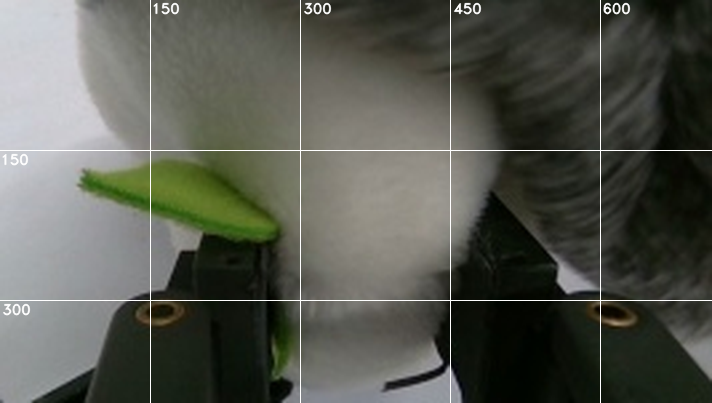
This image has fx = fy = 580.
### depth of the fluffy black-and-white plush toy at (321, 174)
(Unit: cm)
Its depth is about 7.8 cm.

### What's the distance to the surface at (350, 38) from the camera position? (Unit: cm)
Estimated at 8.1 cm.

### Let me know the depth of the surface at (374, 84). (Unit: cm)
7.1 cm or so.

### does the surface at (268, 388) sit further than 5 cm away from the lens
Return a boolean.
True

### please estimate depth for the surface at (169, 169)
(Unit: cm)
It's 8.5 cm away.

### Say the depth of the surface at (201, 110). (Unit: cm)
Around 8.0 cm.

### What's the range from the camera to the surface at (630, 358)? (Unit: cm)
The surface at (630, 358) sits about 6.6 cm away.

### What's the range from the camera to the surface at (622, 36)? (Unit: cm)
8.2 cm or so.

